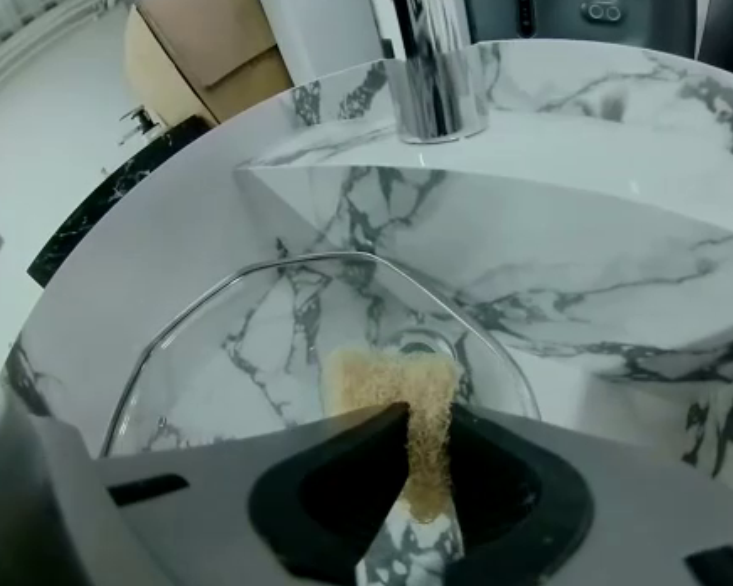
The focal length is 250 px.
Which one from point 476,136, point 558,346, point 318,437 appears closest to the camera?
point 318,437

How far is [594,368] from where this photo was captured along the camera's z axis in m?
0.12

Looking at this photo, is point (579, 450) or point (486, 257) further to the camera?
point (486, 257)

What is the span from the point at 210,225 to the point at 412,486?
258mm

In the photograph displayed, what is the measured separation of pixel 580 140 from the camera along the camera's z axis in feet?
0.24

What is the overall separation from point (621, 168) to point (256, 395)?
0.27 m

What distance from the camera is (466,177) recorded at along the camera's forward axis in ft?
0.28

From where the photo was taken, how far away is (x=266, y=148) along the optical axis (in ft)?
0.74

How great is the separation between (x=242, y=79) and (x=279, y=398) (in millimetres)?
636

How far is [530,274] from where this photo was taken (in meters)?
0.10

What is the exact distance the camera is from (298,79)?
0.49 metres

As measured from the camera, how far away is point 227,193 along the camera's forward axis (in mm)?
228

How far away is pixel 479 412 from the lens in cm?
8.8

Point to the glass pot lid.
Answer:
[244, 353]

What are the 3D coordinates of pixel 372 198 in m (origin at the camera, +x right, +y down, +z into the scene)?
(0.002, -0.050, 0.130)

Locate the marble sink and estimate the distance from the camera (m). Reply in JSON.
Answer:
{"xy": [638, 301], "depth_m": 0.067}

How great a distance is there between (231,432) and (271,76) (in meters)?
0.69

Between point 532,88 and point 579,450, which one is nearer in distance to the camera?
point 579,450

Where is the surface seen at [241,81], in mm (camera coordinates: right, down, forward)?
(-298, -452, 450)
